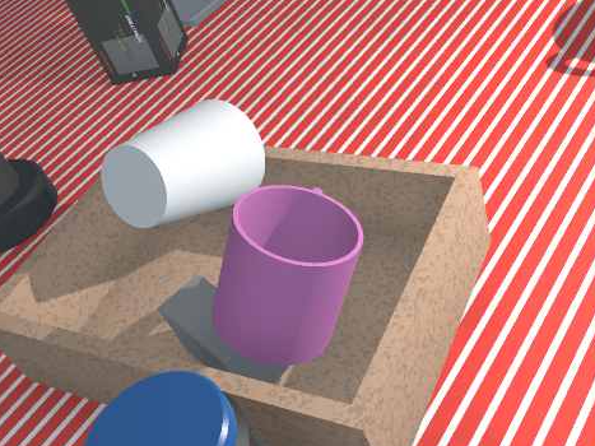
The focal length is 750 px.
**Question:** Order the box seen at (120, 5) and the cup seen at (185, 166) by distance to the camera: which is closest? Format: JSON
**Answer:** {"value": "cup"}

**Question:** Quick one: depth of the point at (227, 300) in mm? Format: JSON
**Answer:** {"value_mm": 445}

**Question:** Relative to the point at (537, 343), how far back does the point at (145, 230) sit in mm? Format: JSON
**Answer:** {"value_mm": 181}

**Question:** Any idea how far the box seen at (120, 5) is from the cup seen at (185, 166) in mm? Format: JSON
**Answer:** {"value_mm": 360}

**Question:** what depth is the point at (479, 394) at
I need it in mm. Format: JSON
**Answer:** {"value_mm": 457}

